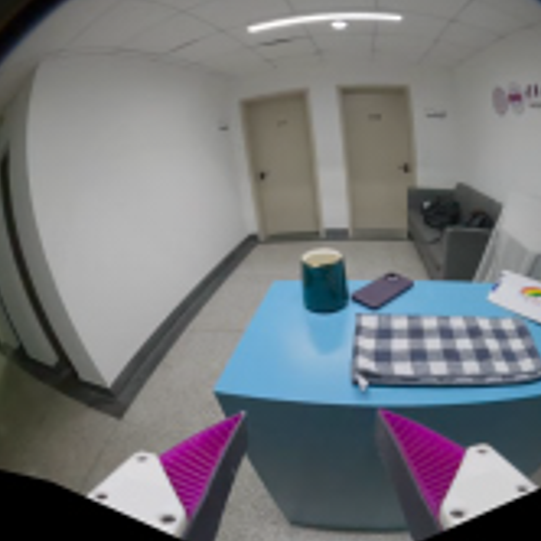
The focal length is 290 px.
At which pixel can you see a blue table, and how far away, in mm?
(298, 360), 495 mm

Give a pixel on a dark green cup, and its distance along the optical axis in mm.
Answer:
(324, 278), 589 mm

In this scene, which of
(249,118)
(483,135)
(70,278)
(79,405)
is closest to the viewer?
(70,278)

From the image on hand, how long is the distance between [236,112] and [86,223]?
2.877 m

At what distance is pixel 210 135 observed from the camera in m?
3.156

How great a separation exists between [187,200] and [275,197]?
65.08 inches

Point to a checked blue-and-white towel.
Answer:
(448,347)

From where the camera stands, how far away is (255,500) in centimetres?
94.1

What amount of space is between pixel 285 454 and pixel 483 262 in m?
1.511

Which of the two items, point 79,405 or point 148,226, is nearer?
point 79,405

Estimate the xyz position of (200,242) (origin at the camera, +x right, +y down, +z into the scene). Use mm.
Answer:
(-754, -308, 3001)

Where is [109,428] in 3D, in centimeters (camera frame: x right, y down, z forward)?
(-110.3, 97.3, 142.4)

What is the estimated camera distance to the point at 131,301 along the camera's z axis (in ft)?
6.524

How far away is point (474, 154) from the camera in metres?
2.510

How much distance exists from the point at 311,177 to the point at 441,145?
1.887 m

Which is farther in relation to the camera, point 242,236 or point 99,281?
point 242,236

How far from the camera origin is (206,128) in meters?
3.069

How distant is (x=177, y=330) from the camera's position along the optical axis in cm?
234.2

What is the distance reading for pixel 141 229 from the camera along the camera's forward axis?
212.8 centimetres

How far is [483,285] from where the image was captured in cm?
60.8
